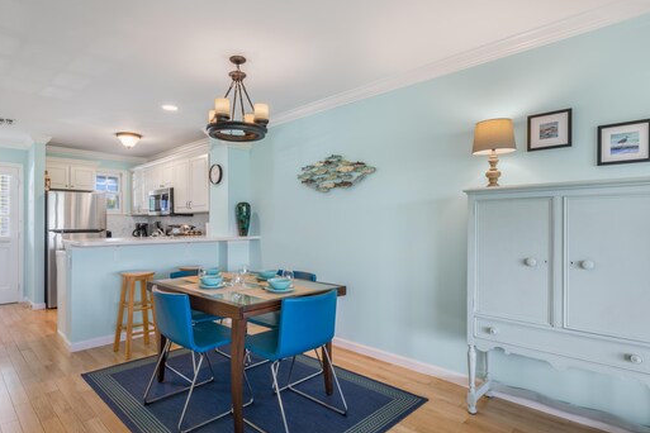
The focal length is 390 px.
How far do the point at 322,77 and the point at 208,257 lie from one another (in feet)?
7.97

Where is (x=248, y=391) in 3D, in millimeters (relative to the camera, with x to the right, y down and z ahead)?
(-556, 1274, 2726)

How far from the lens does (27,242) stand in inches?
209

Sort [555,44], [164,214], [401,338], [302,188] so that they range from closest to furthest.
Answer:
1. [555,44]
2. [401,338]
3. [302,188]
4. [164,214]

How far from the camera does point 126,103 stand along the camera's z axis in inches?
147

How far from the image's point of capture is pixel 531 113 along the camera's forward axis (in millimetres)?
2700

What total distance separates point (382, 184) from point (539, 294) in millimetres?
1541

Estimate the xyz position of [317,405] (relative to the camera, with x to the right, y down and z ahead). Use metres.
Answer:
(-0.06, 1.27, 2.56)

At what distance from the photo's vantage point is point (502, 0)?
2.29 m

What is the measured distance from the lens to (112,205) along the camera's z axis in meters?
6.41

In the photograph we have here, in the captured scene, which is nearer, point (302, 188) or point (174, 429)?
point (174, 429)

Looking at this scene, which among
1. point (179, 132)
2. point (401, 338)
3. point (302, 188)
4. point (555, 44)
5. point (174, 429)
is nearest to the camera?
point (174, 429)

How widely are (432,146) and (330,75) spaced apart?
102 centimetres

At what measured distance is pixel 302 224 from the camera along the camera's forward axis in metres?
4.15

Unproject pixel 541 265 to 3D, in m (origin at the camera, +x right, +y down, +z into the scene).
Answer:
(1.24, 0.29, 2.33)

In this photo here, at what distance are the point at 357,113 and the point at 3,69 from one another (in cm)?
293

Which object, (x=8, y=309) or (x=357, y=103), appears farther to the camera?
(x=8, y=309)

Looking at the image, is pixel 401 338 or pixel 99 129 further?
pixel 99 129

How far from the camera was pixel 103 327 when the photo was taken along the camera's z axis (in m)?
3.61

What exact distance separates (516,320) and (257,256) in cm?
301

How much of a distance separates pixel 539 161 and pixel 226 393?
8.70ft

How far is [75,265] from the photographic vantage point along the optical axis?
345 cm

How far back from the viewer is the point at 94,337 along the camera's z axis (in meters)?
3.54
